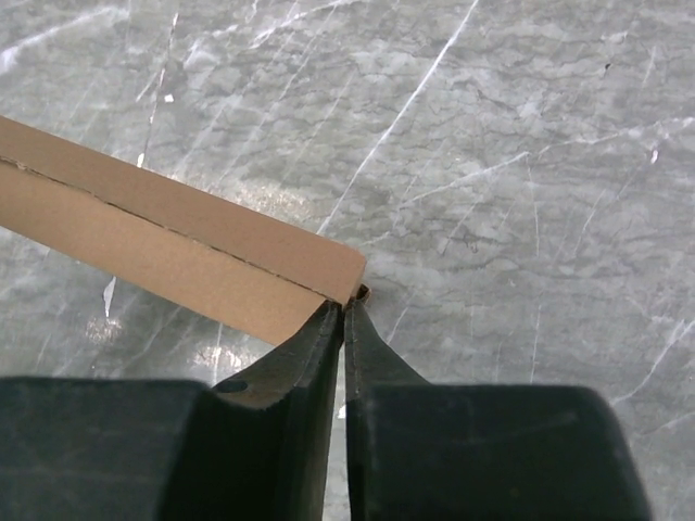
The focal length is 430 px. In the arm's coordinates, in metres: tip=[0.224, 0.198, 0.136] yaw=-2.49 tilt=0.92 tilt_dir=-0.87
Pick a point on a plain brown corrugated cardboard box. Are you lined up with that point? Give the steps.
Plain brown corrugated cardboard box: at (252, 271)
Going straight down, the gripper lands at: (362, 294)
Error right in the picture ≈ -0.034 m
Error up in the picture ≈ 0.013 m
Picture right, in the arm's axes = (cos(yaw), sin(yaw)) = (cos(-2.49), sin(-2.49)) = (-0.795, -0.606)
Picture up, in the arm's axes = (-sin(yaw), cos(yaw)) = (0.606, -0.795)
Move = error right × picture right + error up × picture up = -0.034 × (-0.795, -0.606) + 0.013 × (0.606, -0.795) = (0.035, 0.010) m
New position = tip + move = (0.224, 0.198) + (0.035, 0.010) = (0.259, 0.208) m
Distance to move = √(0.035² + 0.010²) = 0.036 m
Lined up (within 0.02 m)? 0.036 ≥ 0.02, so no
